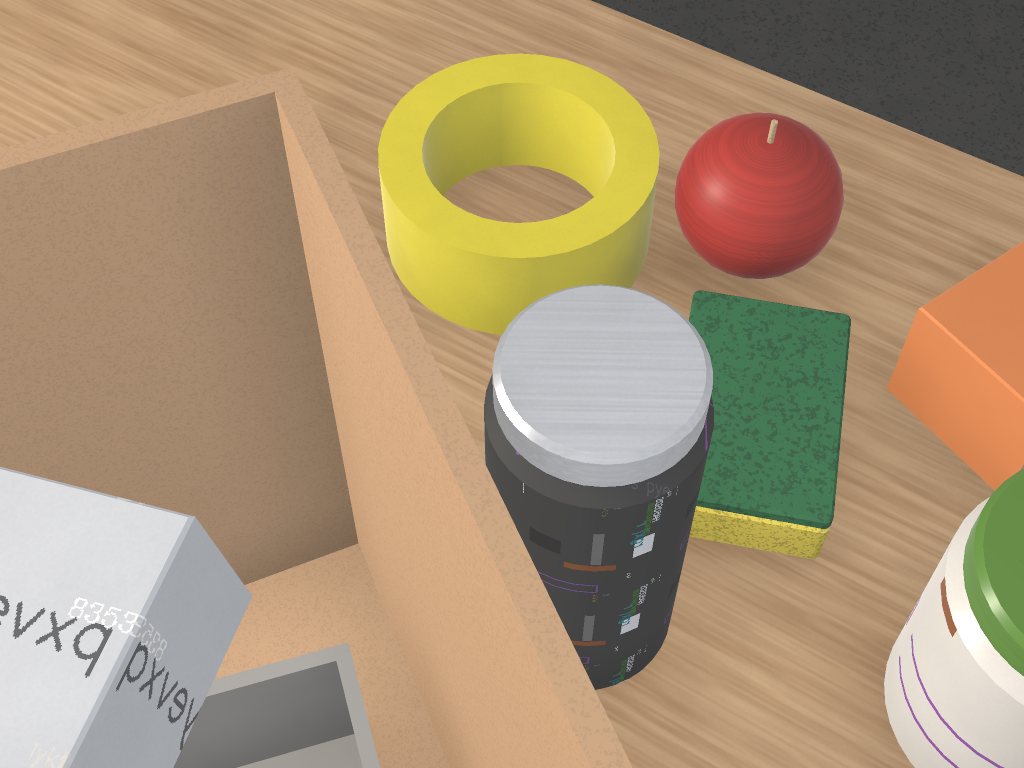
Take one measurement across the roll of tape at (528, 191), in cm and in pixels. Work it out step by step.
Actual size ≈ 10.7 cm
Opposite edges: (383, 207), (657, 177)
Size in the image = √((657 - 383)² + (207 - 177)²) = 276 px
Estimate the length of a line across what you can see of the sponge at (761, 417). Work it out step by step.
Actual size ≈ 9.5 cm
Opposite edges: (750, 547), (771, 302)
Size in the image = √((771 - 750)² + (547 - 302)²) = 246 px
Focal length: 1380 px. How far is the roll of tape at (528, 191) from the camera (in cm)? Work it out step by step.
Depth = focal length · actual size / size in the image = 1380 · 10.7 / 276 = 53.5 cm
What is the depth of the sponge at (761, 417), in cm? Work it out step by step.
Depth = focal length · actual size / size in the image = 1380 · 9.5 / 246 = 53.3 cm
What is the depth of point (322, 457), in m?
0.442
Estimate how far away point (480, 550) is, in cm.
25.8
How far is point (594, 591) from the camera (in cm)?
39.9
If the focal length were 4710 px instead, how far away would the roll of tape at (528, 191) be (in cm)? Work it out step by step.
Depth = focal length · actual size / size in the image = 4710 · 10.7 / 276 = 182.6 cm
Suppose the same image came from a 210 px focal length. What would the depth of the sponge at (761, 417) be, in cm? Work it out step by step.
Depth = focal length · actual size / size in the image = 210 · 9.5 / 246 = 8.1 cm
